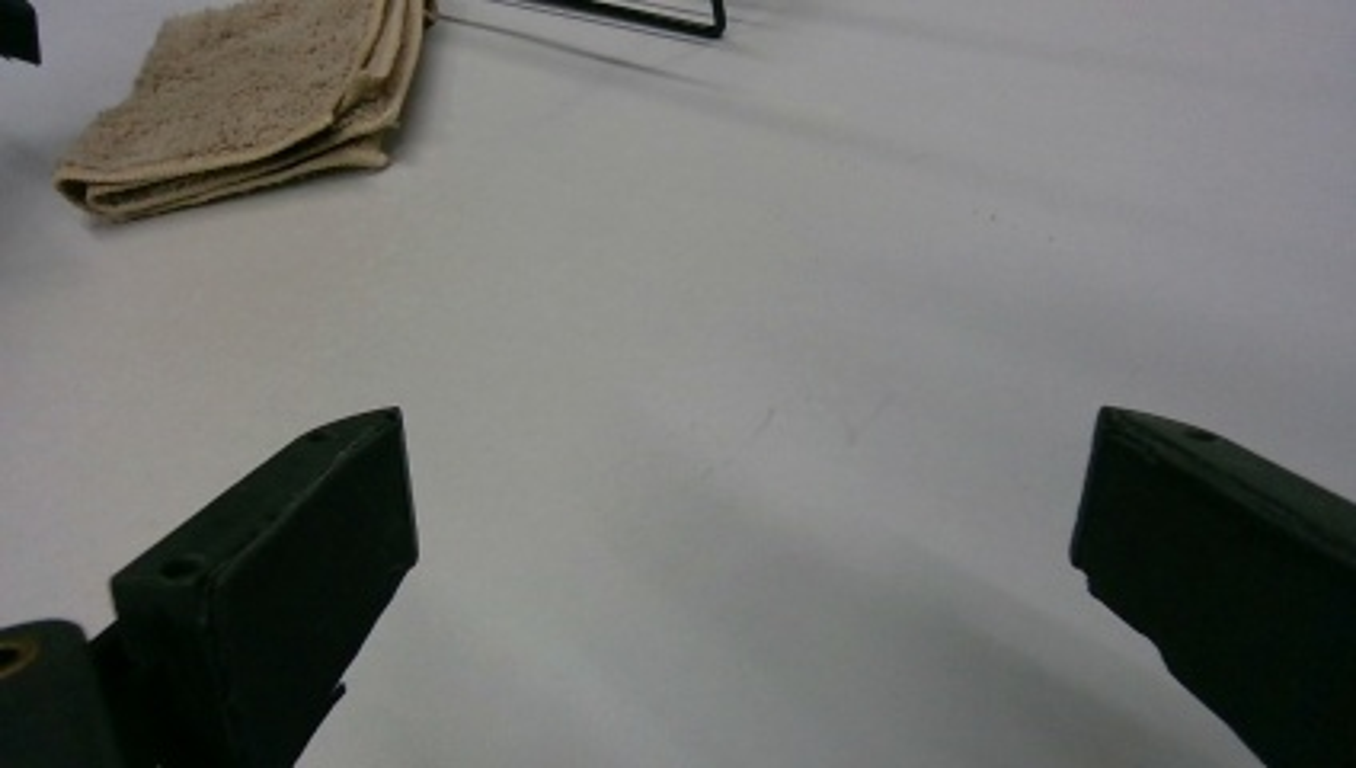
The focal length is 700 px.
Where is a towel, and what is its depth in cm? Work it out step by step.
Location: (257, 97)
Edge pixels: (81, 133), (416, 62)
Size in the image = sqrt((416 - 81)^2 + (133 - 62)^2) = 342 px
Physical size: about 14.2 cm
Distance = focal length * physical size / size in the image = 700 * 14.2 / 342 = 29.1 cm
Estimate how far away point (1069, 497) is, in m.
0.131
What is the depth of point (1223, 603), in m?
0.070
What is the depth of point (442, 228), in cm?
22.0
